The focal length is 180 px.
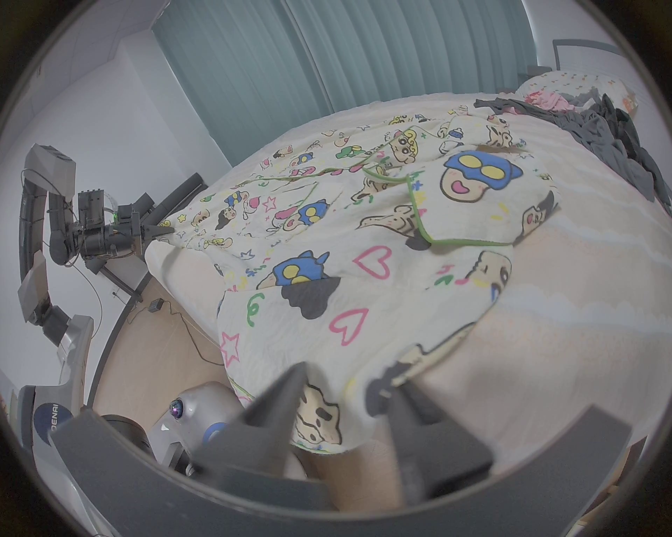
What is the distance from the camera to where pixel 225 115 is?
1459 millimetres

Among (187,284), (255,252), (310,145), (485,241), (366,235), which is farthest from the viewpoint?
(310,145)

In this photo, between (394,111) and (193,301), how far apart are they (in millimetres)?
733

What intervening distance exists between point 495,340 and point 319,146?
1.398ft

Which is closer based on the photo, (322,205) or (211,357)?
(322,205)

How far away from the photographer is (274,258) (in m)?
0.143

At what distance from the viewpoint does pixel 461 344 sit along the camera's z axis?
6.9cm

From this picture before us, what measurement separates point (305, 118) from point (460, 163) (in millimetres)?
1870

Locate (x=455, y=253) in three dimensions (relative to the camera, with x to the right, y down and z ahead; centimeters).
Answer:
(6.6, -0.8, 8.7)

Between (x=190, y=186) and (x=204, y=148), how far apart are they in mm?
522

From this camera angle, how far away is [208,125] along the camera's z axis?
158.0cm

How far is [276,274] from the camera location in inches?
5.10

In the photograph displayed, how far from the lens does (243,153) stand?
6.182ft

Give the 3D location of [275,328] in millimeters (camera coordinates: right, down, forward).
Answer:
(-37, 37, 106)

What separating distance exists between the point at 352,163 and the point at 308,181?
0.067 m

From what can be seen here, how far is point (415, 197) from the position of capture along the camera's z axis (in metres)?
0.107

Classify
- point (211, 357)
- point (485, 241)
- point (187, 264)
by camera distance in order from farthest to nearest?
point (211, 357) > point (187, 264) > point (485, 241)

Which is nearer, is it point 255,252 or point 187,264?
point 255,252

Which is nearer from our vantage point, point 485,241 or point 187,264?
point 485,241

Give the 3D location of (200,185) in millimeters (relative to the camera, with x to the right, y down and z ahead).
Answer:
(-1695, -1053, 1821)

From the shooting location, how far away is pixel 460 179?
0.093 meters

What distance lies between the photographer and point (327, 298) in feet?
0.336

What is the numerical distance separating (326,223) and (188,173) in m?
2.607
